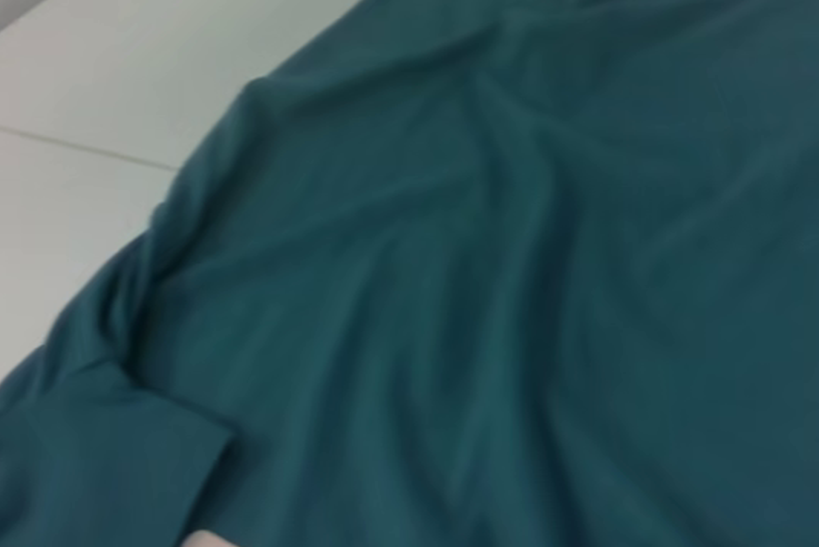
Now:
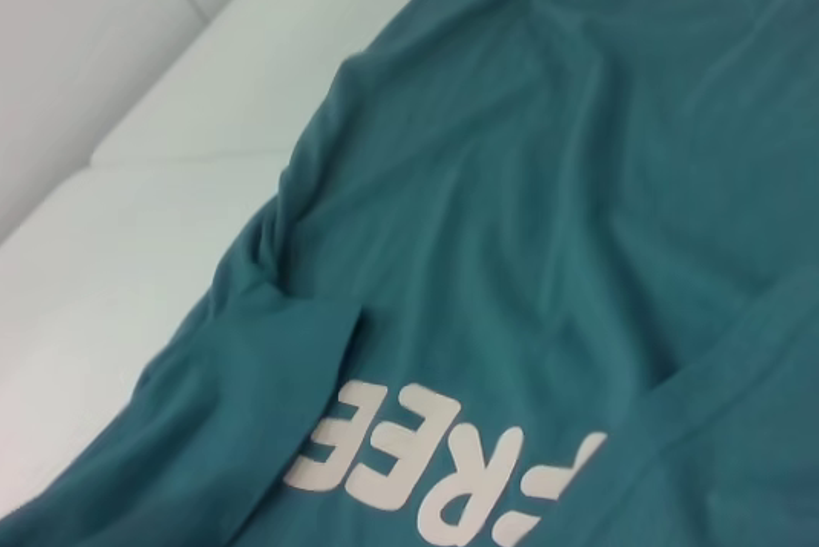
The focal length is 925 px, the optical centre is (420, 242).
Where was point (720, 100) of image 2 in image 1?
[683, 274]
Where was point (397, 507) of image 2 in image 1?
out of view
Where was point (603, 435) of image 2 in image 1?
out of view
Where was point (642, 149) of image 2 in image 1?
[589, 310]
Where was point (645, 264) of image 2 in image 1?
[584, 475]
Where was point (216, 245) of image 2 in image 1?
[54, 275]
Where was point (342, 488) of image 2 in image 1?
out of view
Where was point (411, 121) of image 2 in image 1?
[318, 182]
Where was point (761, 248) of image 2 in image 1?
[722, 496]
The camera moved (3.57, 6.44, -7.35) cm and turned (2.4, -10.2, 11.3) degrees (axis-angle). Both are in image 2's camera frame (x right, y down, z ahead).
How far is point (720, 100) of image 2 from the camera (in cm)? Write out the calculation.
Same point in image 1: (683, 274)
Lens distortion: small
Corrected for the turn = (683, 274) rotated by (-2.4, 10.2, -11.3) degrees = (877, 243)
Shift in x = 877 − 720 = 157 px
Pixels from centre = 877 − 420 = 457 px
Depth = (focal length × move right − pixels from centre × move ahead) / shift = (925 × 3.57 − 457 × (-7.35)) / 157 = (3302.25 − (-3358.95)) / 157 = 6661.2 / 157 = 42.4 cm
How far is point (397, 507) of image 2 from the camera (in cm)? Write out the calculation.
Same point in image 1: out of view, so can't triangulate
Depth by eye ≈ 34.9 cm
